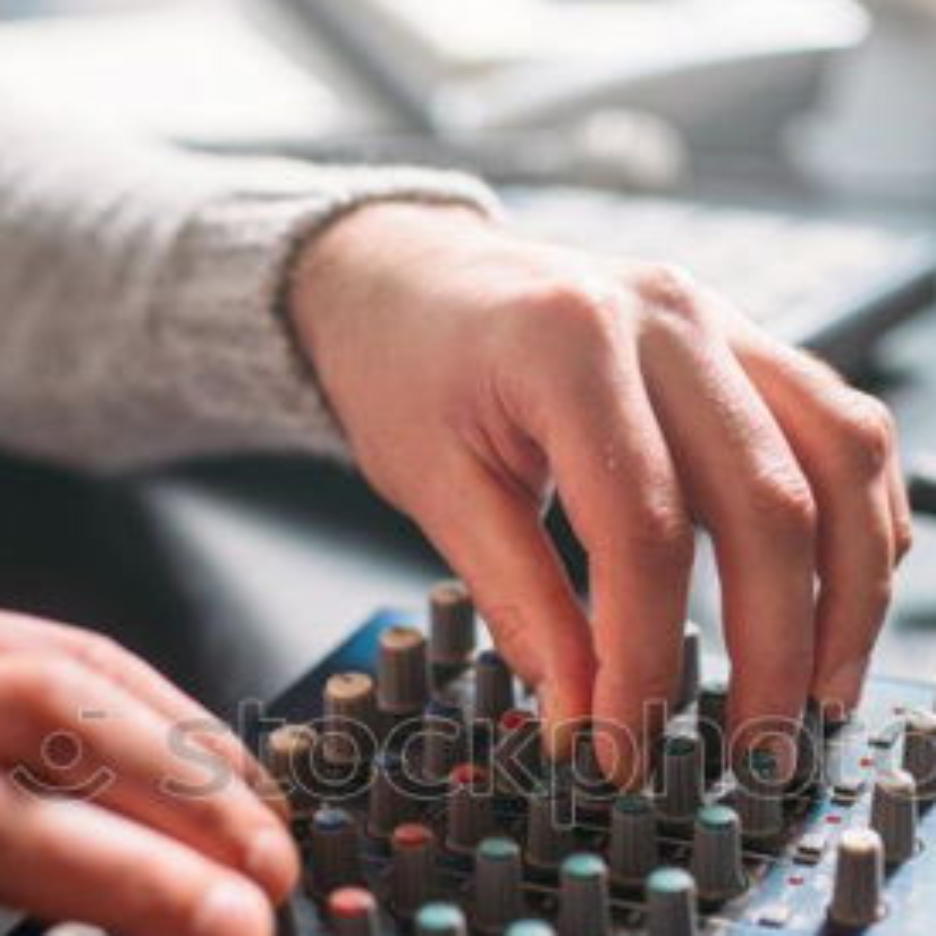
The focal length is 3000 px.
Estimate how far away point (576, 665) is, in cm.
59.4
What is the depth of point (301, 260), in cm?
70.7
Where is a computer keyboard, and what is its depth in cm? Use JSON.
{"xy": [757, 260], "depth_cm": 83.8}
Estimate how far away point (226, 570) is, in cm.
74.4
